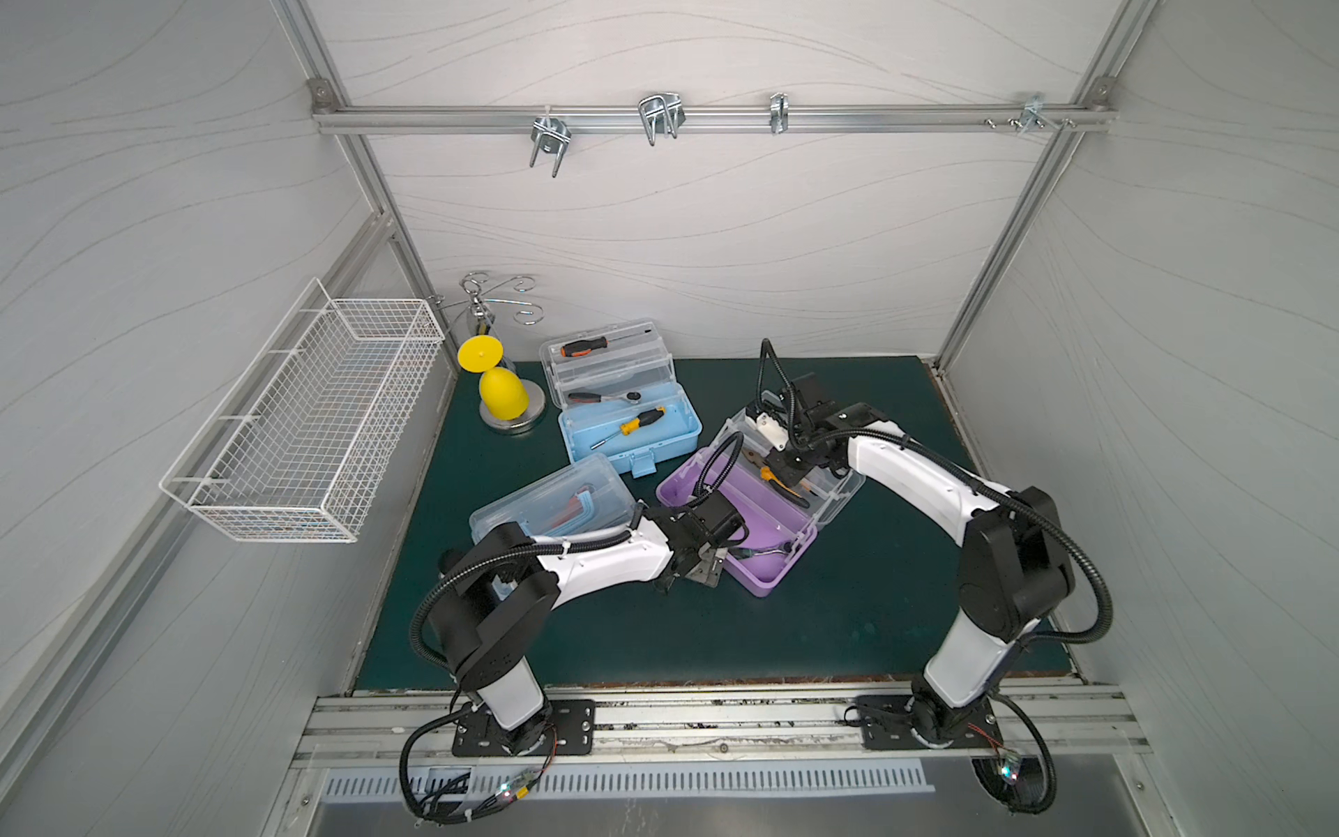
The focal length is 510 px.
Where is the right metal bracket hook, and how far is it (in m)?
(1033, 111), 0.785 m
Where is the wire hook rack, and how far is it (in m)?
(482, 302), 0.920 m
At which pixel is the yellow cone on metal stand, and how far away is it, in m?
(508, 402), 0.968 m
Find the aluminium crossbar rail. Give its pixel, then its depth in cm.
(706, 116), 79.9 cm
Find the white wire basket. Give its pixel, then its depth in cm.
(305, 440), 69.8 cm
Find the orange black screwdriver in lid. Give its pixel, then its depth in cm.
(573, 349), 105.9 cm
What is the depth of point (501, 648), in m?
0.440
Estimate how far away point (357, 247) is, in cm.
86.6
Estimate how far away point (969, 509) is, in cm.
50.1
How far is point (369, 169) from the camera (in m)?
0.877
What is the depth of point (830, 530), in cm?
93.2
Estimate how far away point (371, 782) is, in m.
0.706
